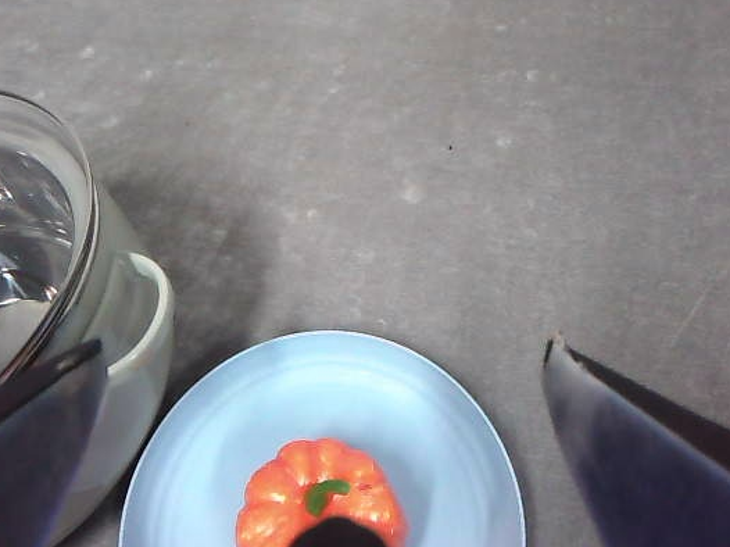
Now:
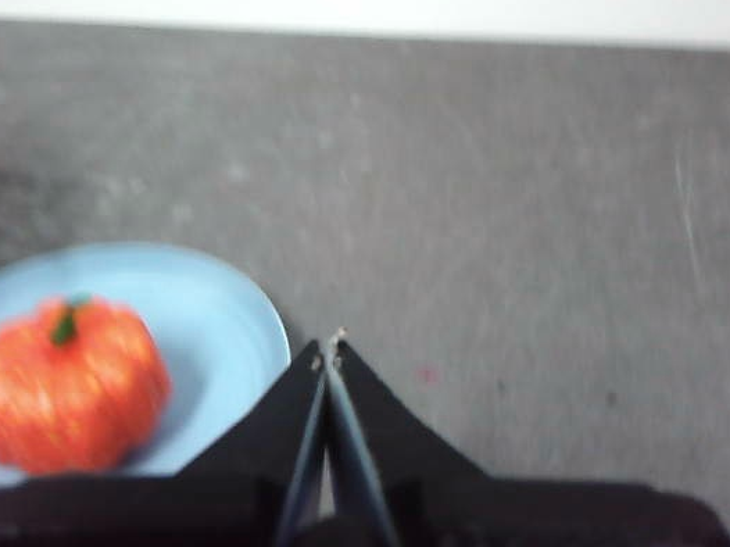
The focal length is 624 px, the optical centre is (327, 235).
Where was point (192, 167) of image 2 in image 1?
[364, 187]
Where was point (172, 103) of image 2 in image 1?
[327, 85]
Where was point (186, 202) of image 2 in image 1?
[367, 241]
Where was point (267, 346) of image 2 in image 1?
[486, 463]
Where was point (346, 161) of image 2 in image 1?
[532, 180]
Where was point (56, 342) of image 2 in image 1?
[313, 513]
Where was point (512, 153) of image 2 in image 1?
[728, 168]
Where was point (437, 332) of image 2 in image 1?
hidden
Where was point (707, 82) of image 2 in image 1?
out of view
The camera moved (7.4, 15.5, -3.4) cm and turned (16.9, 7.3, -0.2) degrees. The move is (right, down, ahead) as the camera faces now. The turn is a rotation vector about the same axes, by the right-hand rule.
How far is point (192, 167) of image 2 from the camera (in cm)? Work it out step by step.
Match in image 1: (364, 187)
Lens distortion: small
With the camera's turn undone = (364, 187) rotated by (-16.9, -7.3, 0.2) degrees = (284, 374)
Shift in y = 374 - 167 = 207 px
Pixels from centre = 374 - 235 = 139 px
Depth = (focal length * move down - pixels from centre * move ahead) / shift = (624 * 15.5 - 139 * (-3.4)) / 207 = (9672 - (-472.6)) / 207 = 10144.6 / 207 = 49.0 cm
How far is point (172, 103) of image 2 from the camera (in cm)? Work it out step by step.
Match in image 1: (327, 85)
Lens distortion: small
With the camera's turn undone = (327, 85) rotated by (-16.9, -7.3, 0.2) degrees = (248, 272)
Shift in y = 272 - 103 = 169 px
Pixels from centre = 272 - 235 = 37 px
Depth = (focal length * move down - pixels from centre * move ahead) / shift = (624 * 15.5 - 37 * (-3.4)) / 169 = (9672 - (-125.8)) / 169 = 9797.8 / 169 = 58.0 cm
